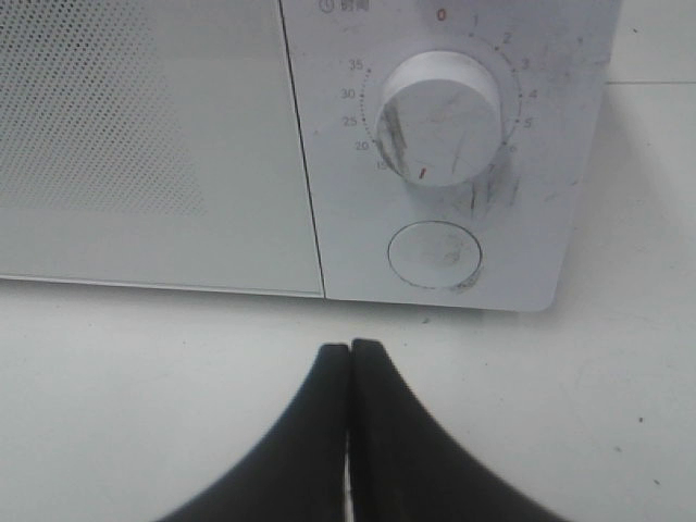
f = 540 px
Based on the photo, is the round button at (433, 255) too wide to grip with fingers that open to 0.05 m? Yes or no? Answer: No.
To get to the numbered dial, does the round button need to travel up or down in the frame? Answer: Up.
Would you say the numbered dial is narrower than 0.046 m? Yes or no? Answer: Yes.
